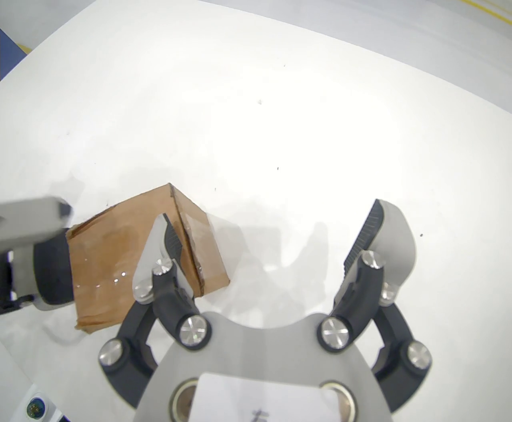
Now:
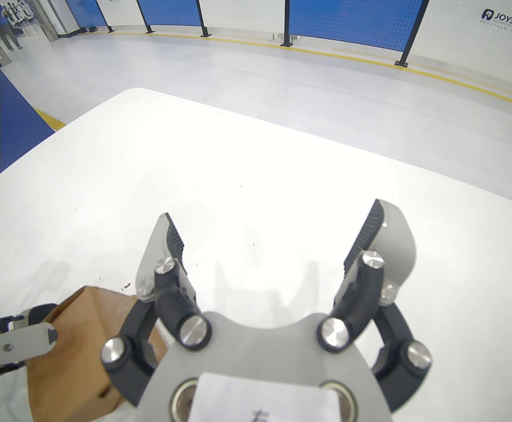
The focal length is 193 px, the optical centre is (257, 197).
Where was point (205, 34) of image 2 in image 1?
out of view
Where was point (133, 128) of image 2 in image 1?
[122, 34]
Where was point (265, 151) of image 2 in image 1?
[289, 59]
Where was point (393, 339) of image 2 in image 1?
on the gripper
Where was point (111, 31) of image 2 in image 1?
out of view
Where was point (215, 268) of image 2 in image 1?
[237, 193]
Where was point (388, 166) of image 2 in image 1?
[436, 84]
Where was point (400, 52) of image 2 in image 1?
out of view
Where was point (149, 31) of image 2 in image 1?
out of view
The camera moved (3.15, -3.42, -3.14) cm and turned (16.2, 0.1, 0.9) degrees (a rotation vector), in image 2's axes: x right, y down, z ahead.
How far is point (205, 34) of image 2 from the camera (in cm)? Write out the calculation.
Match in image 1: out of view, so can't triangulate
Estimated depth ≈ 307.4 cm
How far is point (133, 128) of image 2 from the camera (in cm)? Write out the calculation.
Match in image 1: (122, 34)
Lens distortion: too large to triangulate
Estimated depth ≈ 43.2 cm
